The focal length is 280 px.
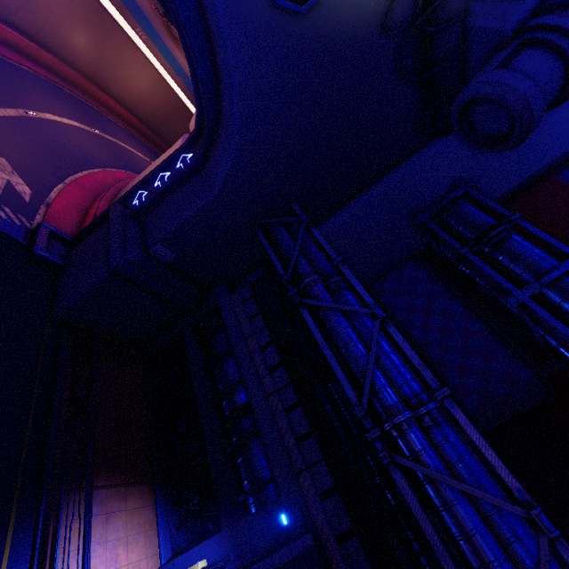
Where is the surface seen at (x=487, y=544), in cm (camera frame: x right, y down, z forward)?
(386, 494, 541)

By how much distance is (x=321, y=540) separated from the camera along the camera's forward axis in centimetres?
767

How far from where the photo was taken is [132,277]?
1133cm

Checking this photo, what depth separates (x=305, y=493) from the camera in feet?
27.3

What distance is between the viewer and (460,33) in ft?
32.6

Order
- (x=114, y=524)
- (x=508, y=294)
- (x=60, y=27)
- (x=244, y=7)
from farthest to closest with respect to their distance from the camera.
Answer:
(x=60, y=27) > (x=508, y=294) > (x=114, y=524) > (x=244, y=7)

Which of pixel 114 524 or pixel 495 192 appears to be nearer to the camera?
pixel 114 524

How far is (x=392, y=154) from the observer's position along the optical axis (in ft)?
42.4

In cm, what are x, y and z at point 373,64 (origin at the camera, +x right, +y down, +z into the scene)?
(311, -767, 991)

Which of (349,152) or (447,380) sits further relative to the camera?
(349,152)

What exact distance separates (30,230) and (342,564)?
57.5 ft

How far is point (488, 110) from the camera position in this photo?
9.30 m

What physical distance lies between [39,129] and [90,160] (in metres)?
3.75

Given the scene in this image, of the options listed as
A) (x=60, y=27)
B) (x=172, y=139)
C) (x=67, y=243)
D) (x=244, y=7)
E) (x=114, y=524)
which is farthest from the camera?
(x=172, y=139)

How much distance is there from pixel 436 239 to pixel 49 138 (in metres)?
25.7

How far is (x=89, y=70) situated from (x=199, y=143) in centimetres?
2874

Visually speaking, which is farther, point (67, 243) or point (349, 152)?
point (67, 243)

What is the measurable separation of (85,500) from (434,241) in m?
15.7

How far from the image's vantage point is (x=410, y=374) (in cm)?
832

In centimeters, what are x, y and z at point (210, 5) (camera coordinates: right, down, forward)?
(-209, -786, 802)

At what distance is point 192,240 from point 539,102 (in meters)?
12.4

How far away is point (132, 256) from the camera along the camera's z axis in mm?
11180

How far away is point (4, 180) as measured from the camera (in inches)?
554
